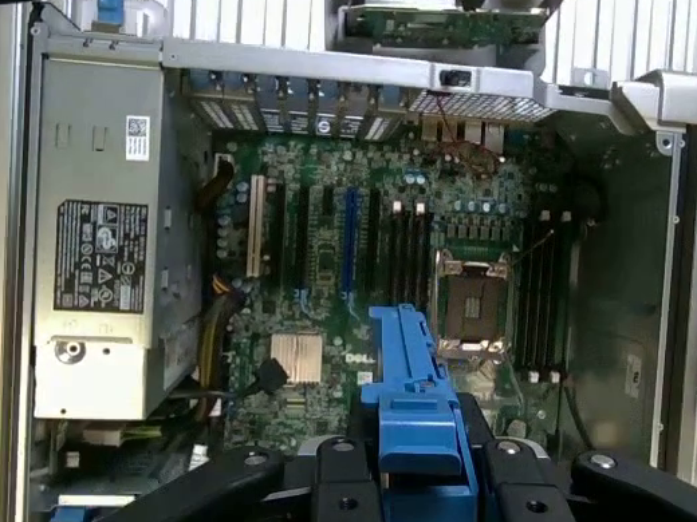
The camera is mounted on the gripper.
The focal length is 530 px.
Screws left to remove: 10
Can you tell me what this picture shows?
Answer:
It shows the inside of an open desktop computer case seen from above, with a green circuit board, a metal power supply on the left, and a black and blue gripper reaching in from the bottom.
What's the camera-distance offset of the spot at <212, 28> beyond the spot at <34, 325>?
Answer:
Estimated 6.3 in.
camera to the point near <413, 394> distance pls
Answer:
Somewhere near 5.1 in.
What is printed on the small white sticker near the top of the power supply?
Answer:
It has a black-and-white square code printed on it.
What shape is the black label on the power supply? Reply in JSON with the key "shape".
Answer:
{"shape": "rectangle"}
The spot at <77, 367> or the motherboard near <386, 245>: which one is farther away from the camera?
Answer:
It would be the motherboard near <386, 245>.
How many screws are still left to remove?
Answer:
There are 10 screws left to remove.
